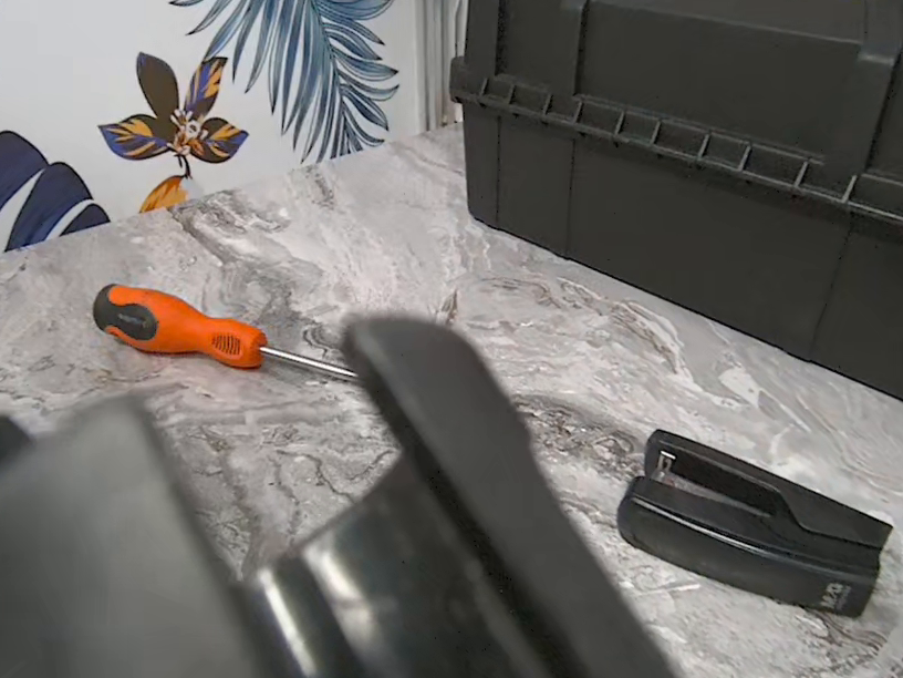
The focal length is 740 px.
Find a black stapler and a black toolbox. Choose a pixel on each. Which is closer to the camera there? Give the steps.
Black stapler: pixel (708, 511), depth ≈ 31.4 cm
Black toolbox: pixel (863, 156), depth ≈ 37.5 cm
Comparison: 31.4 < 37.5
Closer to the camera: black stapler
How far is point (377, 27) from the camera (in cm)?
80.4
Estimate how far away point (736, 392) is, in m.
0.432
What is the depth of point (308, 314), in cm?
49.9
